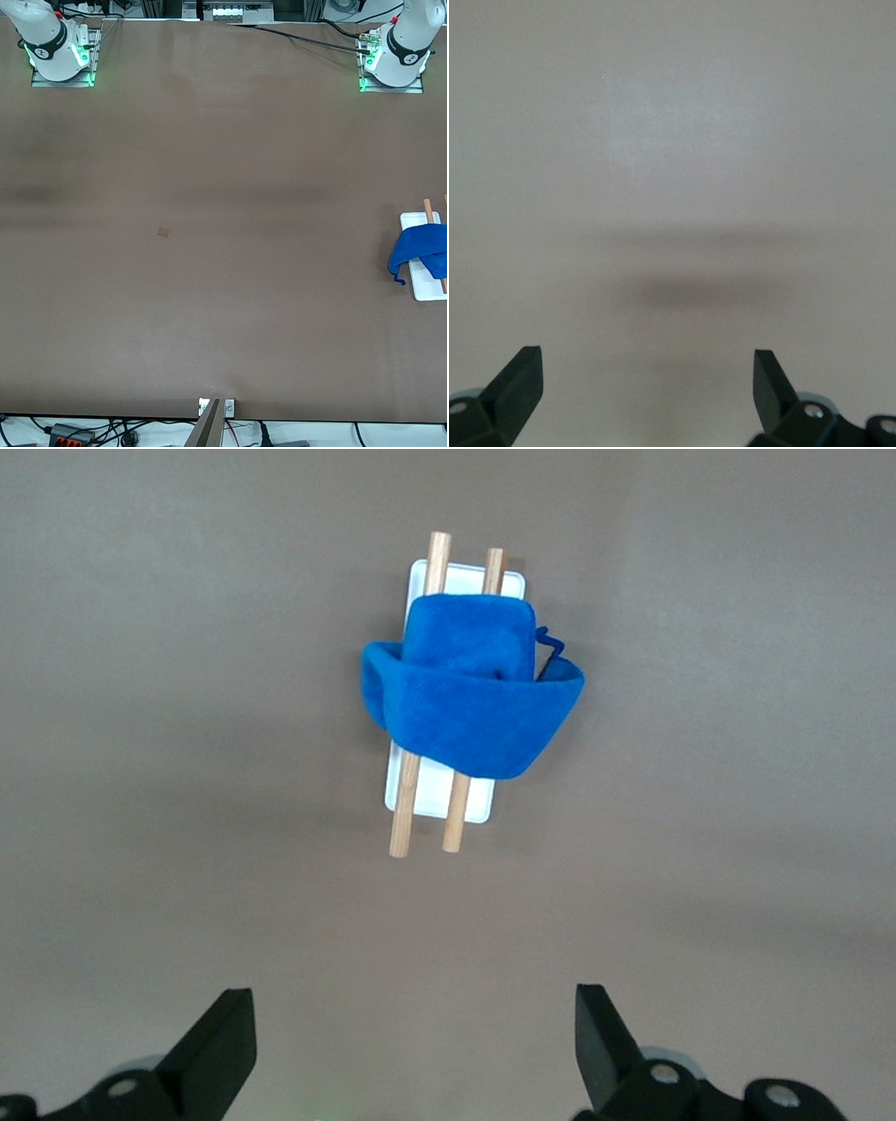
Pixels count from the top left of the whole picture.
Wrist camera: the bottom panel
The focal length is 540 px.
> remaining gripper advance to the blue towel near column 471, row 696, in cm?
24.3 centimetres
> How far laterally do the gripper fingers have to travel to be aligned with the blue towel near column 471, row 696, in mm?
Right 24 millimetres
